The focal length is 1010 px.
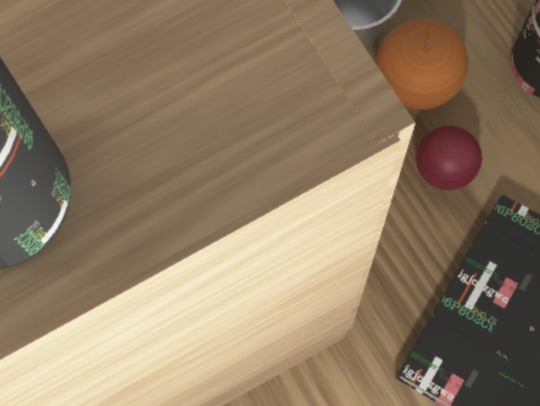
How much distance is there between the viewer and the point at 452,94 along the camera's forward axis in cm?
90.9

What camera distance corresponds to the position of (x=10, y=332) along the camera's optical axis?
40.5cm

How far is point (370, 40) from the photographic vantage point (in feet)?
3.07

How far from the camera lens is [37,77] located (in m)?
0.44

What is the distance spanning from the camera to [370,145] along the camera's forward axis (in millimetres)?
425

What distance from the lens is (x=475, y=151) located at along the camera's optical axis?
34.86 inches

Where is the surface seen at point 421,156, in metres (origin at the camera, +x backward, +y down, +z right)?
(-0.893, -0.040, 0.131)

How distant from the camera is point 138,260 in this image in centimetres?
41.3

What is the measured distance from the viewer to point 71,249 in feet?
1.36

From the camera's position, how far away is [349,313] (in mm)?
778

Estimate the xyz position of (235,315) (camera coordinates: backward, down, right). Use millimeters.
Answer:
(-567, 63, -19)

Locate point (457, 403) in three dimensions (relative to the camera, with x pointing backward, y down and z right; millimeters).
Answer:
(-847, 164, 152)
